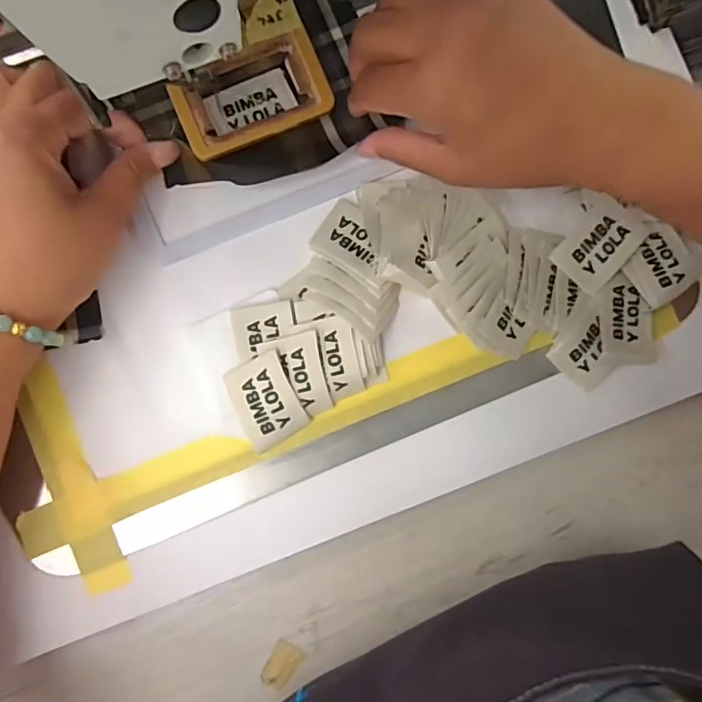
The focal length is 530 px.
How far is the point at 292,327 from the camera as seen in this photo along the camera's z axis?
290mm

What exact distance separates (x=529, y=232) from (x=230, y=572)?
0.836 feet

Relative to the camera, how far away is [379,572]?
0.31 meters

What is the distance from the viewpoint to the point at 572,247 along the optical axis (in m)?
0.29

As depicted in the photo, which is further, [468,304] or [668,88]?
[468,304]

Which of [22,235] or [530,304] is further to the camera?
[530,304]

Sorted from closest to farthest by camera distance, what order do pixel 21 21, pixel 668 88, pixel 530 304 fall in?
pixel 21 21 → pixel 668 88 → pixel 530 304

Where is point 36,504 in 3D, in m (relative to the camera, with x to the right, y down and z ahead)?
(-0.170, 0.083, 0.288)

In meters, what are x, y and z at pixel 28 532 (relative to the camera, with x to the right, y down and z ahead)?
(-0.172, 0.097, 0.283)

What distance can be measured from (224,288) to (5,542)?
0.18m

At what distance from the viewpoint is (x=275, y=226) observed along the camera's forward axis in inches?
11.90

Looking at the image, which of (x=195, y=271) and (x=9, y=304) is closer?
(x=9, y=304)

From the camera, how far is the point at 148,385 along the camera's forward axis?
291 mm

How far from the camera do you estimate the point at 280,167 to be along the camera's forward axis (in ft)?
0.99

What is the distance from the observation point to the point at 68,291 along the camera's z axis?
265 mm

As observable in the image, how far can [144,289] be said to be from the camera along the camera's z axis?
0.30 metres

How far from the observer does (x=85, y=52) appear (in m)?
0.19

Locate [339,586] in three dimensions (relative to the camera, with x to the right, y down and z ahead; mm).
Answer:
(-7, 135, 306)

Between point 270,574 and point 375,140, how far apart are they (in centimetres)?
25.0

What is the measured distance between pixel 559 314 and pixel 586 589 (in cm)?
13.8

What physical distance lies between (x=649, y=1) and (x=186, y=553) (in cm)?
41.0

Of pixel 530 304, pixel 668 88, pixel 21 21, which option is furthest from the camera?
pixel 530 304

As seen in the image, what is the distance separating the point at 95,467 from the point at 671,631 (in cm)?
27.4
